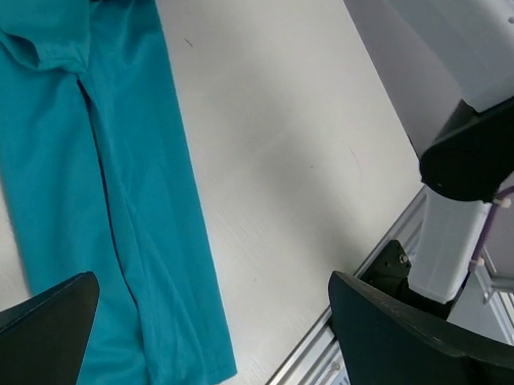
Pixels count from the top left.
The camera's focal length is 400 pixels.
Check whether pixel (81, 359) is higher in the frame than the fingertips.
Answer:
No.
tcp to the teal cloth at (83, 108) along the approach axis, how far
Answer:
Roughly 11.2 inches.
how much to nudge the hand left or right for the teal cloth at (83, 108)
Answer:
Something like 5.4 inches left.
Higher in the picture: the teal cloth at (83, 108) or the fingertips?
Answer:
In the picture, the teal cloth at (83, 108) appears higher than the fingertips.
